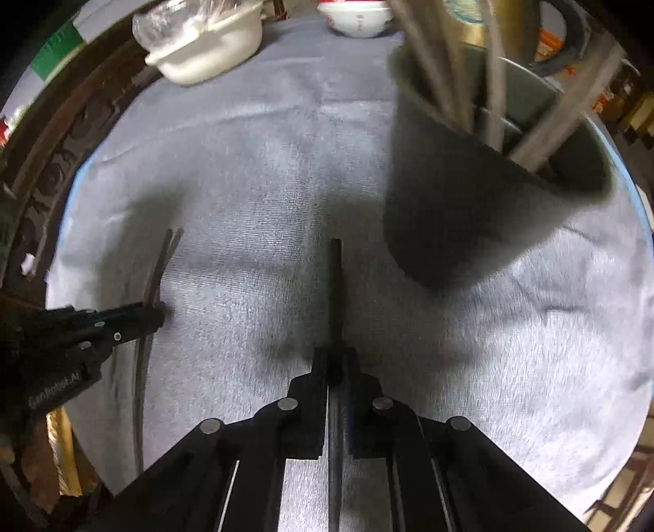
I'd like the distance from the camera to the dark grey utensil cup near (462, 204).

Approx. 0.059 m.

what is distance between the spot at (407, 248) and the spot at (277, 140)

Approx. 0.137 m.

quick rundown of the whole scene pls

A round table with a carved dark wood edge is covered by a grey cloth. A dark cup of long utensils stands at the upper right, with pale bowls along the far edge. Two black robot grippers reach in from the bottom and the left, with thin dark sticks at their jaws.

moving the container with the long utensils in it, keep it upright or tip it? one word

Upright

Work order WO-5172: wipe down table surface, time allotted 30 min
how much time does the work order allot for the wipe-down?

30 min

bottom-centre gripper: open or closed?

It's closed on a thin dark stick.

